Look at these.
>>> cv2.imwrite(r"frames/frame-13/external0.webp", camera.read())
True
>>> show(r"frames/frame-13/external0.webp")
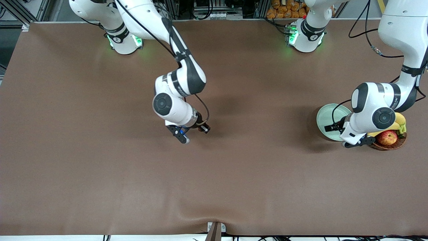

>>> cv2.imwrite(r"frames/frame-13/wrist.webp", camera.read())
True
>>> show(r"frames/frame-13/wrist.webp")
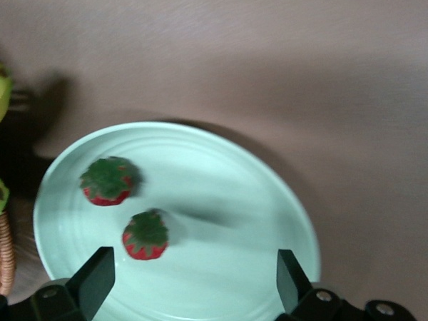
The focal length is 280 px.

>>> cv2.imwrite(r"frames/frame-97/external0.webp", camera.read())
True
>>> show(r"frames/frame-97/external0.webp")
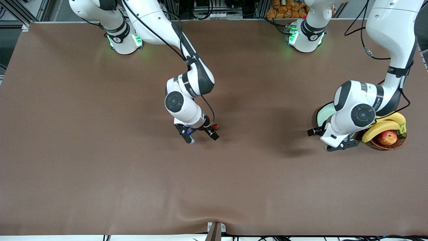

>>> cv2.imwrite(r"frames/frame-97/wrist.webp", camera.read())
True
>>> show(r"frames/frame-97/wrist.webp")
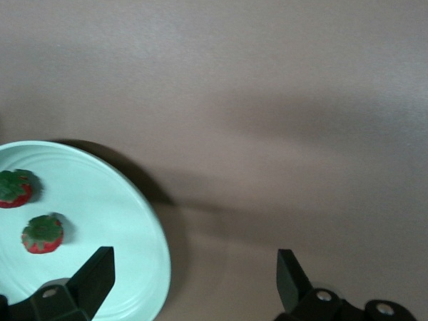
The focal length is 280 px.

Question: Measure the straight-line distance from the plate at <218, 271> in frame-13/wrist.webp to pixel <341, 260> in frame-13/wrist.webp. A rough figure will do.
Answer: 9 cm

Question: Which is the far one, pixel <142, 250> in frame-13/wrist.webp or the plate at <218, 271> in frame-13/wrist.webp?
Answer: the plate at <218, 271> in frame-13/wrist.webp

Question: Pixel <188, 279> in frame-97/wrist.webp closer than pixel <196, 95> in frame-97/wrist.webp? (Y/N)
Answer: N

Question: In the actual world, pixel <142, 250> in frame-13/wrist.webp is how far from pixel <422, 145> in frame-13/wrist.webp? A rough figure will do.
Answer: 18 cm

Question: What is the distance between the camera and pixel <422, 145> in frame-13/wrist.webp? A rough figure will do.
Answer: 16 cm

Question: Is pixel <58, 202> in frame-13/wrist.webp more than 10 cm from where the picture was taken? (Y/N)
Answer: Y

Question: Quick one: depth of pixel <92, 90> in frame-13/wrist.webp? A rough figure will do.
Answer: 18 cm

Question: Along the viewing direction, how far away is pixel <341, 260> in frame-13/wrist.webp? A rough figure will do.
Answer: 20 cm

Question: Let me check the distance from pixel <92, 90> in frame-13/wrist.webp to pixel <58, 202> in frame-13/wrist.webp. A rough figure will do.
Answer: 8 cm

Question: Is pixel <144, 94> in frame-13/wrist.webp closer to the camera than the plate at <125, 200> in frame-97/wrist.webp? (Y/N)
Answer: Y

